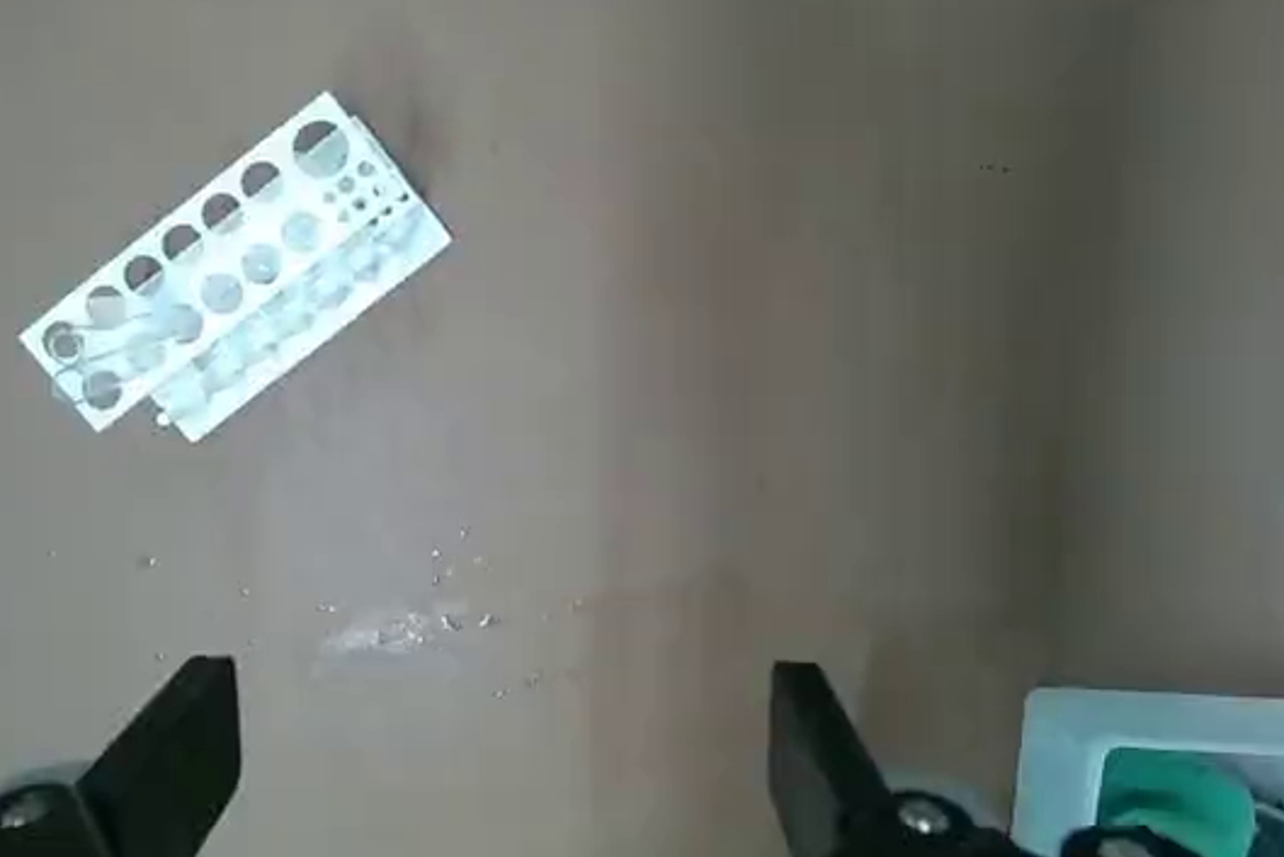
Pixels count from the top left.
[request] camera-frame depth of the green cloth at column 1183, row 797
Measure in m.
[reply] Roughly 0.624 m.
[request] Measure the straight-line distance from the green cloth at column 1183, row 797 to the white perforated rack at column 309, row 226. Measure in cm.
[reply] Somewhere around 67.2 cm.
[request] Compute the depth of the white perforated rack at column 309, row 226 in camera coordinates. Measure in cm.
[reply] The white perforated rack at column 309, row 226 sits about 51.8 cm away.
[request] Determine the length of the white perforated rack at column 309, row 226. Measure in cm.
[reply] I'd guess 22.5 cm.
